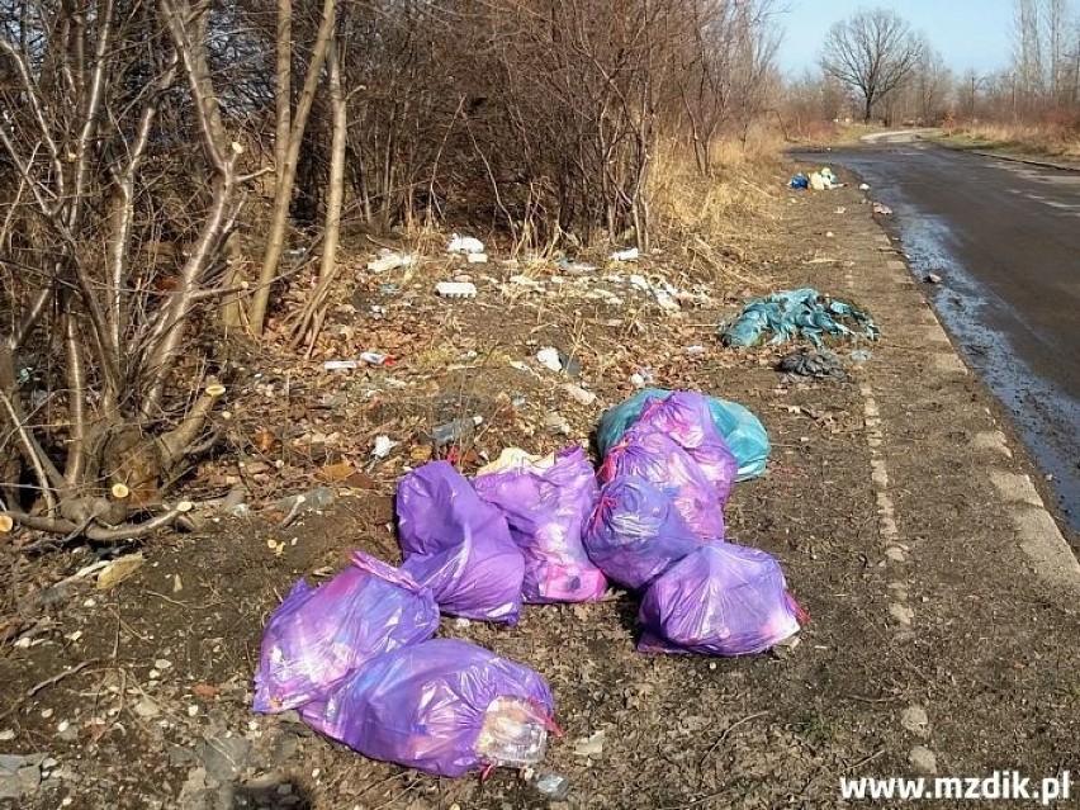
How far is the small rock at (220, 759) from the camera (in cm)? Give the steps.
Edge pixels: (196, 751), (249, 751)
Real size ~ 16.1 cm
Apparent size = 249 - 196 = 53 px
Focal length ~ 860 px
Distance = focal length * real size / apparent size = 860 * 16.1 / 53 = 261.2 cm
